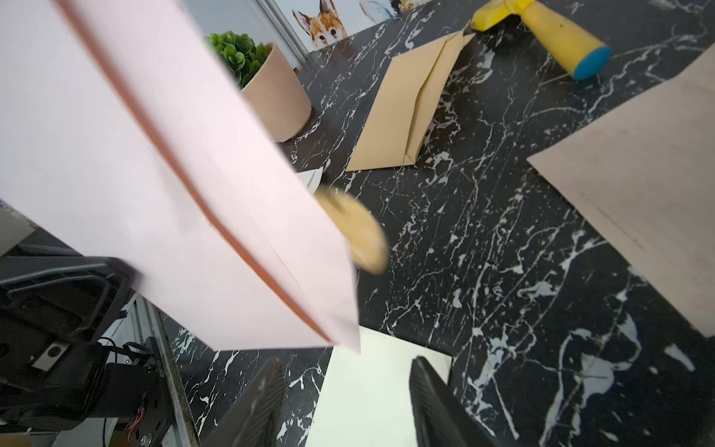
Suppose a radar at the camera lens pinged once. Would the echo off the envelope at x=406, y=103 arrive before the echo off the tan strip? No.
Which direction should a lid resting on the tan strip be shifted in the image to cover the envelope instead, left or right? Right.
If the envelope and the tan strip were packed in a box in reverse order from how the photo shows them, which side would the envelope be on, right or left? Left.
